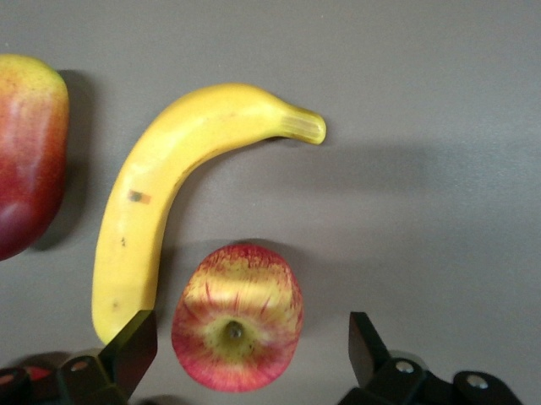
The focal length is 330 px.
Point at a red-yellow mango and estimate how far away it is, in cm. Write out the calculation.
Pixel: (30, 152)
Endpoints: (34, 59), (34, 241)
Span in pixels = 241 - 59 = 182 px
Real span: about 10.3 cm
Depth = focal length * real span / span in pixels = 330 * 10.3 / 182 = 18.7 cm
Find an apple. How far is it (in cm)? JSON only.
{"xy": [238, 329], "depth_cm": 16.4}
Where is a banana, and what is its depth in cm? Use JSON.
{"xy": [169, 202], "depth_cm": 19.0}
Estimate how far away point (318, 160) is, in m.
0.208
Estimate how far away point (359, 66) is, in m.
0.200
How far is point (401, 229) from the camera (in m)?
0.210
